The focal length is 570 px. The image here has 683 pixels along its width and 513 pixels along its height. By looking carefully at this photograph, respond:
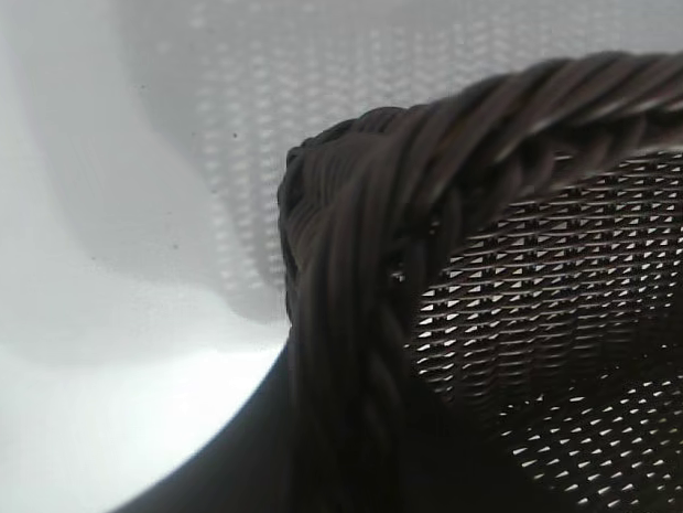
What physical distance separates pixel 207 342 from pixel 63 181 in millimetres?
83

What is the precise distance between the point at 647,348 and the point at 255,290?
0.176m

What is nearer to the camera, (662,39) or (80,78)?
(80,78)

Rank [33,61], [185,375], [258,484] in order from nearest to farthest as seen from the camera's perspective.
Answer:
[258,484]
[33,61]
[185,375]

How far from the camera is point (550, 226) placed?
0.212 metres

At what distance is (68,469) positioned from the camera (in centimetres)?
23.1

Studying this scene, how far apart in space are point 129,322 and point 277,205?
7.1 centimetres

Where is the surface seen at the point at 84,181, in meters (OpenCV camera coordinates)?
(-0.087, -0.025, 0.194)

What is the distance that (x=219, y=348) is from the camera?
0.237 meters

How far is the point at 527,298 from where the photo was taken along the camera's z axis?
0.219 m

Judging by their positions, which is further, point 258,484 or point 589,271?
point 589,271

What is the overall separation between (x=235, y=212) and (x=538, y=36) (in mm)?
149

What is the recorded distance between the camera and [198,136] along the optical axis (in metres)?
0.200

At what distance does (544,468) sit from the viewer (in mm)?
222

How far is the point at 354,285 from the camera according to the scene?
0.075m

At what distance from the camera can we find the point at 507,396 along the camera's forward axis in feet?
0.755

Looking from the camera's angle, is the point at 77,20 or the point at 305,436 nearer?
the point at 305,436

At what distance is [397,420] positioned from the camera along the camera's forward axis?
3.30 inches

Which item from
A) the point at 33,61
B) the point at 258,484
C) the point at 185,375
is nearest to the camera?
the point at 258,484

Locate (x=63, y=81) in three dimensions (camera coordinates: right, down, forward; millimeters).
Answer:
(-88, -55, 181)

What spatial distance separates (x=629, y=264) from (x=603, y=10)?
113 millimetres

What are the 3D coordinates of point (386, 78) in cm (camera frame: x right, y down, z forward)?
(1.7, -7.0, 22.1)

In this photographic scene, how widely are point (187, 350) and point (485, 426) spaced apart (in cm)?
12.3
